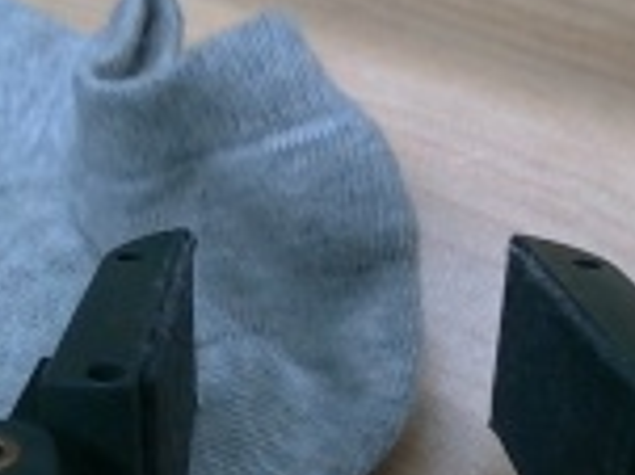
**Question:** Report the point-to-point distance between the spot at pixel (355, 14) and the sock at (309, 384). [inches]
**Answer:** 3.4 inches.

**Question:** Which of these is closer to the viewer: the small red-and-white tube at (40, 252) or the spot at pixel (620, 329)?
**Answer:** This image doesn't seem to have a small red-and-white tube in it.

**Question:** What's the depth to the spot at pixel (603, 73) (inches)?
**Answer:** 5.8 inches.

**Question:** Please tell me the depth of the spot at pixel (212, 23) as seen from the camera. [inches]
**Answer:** 6.8 inches.

